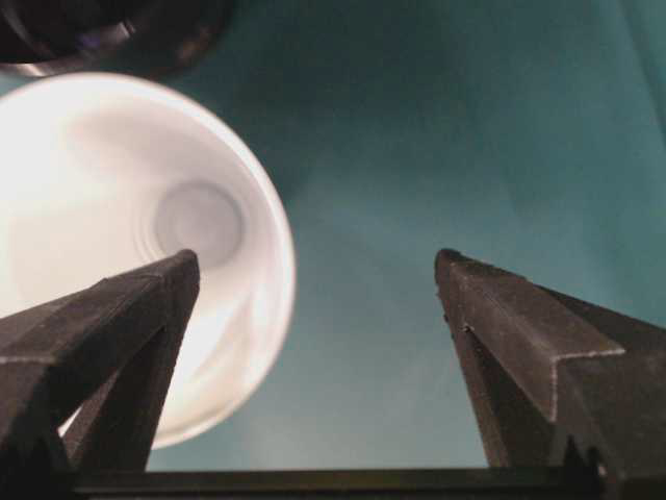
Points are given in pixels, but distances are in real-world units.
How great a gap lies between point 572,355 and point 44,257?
18.2 cm

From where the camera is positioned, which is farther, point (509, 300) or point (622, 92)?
point (622, 92)

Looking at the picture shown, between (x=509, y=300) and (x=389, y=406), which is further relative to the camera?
(x=389, y=406)

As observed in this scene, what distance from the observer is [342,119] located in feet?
0.693

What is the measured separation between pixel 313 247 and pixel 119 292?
0.109 metres

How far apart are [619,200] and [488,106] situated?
0.051m

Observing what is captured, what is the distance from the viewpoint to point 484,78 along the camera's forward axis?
207 mm

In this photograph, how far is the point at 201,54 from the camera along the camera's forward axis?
20.8cm

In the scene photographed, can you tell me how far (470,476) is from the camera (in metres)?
0.081

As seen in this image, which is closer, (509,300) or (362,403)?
(509,300)

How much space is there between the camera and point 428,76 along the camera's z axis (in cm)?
20.8

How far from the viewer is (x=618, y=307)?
21.9 centimetres

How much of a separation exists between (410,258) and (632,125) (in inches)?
3.11

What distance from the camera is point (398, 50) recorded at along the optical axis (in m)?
0.207

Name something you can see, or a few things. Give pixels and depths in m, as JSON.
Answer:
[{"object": "cup", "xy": [126, 188], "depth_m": 0.210}]

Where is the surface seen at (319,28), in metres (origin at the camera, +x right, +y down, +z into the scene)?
(-0.003, -0.070, 0.206)

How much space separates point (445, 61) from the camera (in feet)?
0.677

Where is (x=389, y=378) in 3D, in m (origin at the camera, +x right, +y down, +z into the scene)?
(0.020, 0.040, 0.227)
